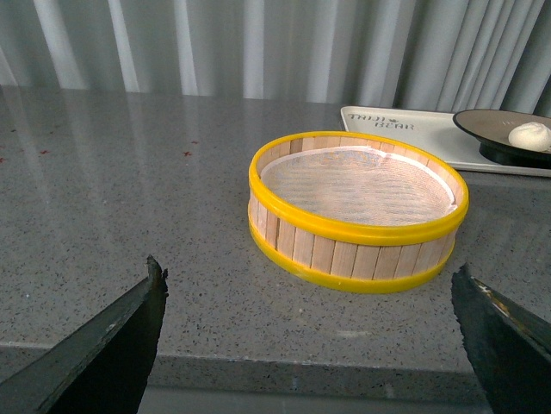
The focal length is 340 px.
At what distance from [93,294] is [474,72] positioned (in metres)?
0.811

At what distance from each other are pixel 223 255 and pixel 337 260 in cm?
11.2

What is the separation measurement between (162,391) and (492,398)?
23.5cm

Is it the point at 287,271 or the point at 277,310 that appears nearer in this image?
the point at 277,310

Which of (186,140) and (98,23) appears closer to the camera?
(186,140)

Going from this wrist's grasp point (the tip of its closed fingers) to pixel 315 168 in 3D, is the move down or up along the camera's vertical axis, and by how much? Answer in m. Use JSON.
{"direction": "up", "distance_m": 0.076}

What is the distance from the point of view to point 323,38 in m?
0.722

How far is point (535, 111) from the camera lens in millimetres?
804

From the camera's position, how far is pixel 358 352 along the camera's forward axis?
248mm

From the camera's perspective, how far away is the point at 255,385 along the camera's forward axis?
25.0 cm

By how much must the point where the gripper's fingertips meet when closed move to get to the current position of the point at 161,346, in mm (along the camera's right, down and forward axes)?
(-90, 75, 144)

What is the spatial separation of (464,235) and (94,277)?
0.381 meters

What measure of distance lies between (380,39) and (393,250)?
600 mm

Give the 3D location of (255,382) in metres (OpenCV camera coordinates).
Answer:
(-0.014, 0.124, 0.249)

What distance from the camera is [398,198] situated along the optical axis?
0.385 m

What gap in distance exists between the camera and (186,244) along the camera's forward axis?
342mm

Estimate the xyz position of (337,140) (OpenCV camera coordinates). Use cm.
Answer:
(8.2, -9.4, 44.9)

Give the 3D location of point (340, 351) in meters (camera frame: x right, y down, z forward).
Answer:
(0.047, 0.101, 0.248)

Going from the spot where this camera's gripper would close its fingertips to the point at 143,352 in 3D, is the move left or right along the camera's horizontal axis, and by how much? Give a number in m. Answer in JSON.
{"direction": "left", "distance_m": 0.041}

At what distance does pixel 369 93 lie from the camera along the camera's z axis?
77.4 cm

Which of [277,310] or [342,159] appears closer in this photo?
[277,310]

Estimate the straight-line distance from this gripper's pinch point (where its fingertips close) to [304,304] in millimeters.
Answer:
191

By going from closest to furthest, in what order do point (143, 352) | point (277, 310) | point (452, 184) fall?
point (143, 352) → point (277, 310) → point (452, 184)

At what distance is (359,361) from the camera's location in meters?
0.241

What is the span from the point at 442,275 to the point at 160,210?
0.993ft

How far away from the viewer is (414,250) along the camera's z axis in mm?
280

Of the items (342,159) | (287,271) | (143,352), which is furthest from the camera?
(342,159)
